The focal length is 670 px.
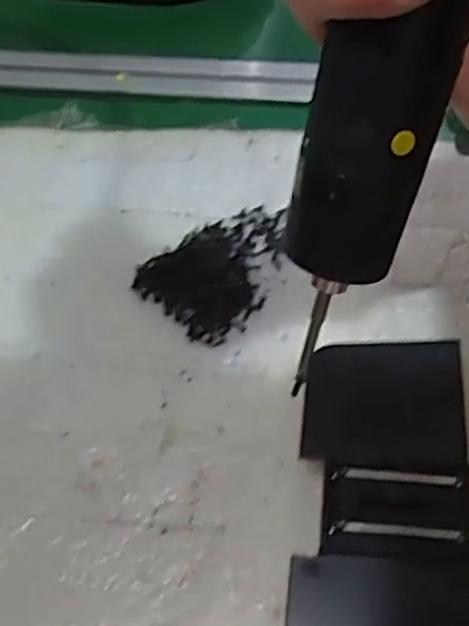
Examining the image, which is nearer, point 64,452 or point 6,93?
point 64,452

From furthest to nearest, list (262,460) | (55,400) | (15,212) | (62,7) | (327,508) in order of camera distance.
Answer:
(62,7)
(15,212)
(55,400)
(262,460)
(327,508)

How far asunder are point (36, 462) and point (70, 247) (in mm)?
130

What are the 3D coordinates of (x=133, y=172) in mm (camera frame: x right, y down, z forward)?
(-61, -85, 419)

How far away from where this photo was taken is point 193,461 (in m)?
0.31

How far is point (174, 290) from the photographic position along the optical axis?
364 millimetres

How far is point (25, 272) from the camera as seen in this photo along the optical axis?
1.270ft

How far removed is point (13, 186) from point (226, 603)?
10.97 inches

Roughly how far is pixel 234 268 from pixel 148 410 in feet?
0.30

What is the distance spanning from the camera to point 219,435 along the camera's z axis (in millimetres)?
314

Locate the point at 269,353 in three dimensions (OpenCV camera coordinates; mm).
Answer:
(18, 21, 337)

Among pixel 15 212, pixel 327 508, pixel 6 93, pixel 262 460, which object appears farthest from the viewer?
pixel 6 93

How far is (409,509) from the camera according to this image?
0.845ft

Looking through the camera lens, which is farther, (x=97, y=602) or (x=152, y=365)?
(x=152, y=365)

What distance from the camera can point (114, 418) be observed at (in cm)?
32.7

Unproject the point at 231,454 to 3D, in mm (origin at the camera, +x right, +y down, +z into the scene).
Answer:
(-1, 66, 308)

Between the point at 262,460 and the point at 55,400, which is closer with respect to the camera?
the point at 262,460

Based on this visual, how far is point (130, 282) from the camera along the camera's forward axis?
372 mm

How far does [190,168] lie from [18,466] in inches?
8.05

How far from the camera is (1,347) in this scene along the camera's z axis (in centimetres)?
36.0

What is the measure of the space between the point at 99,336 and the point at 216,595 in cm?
14.8

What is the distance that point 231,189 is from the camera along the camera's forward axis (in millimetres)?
410

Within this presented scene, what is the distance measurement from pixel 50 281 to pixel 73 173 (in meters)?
0.08
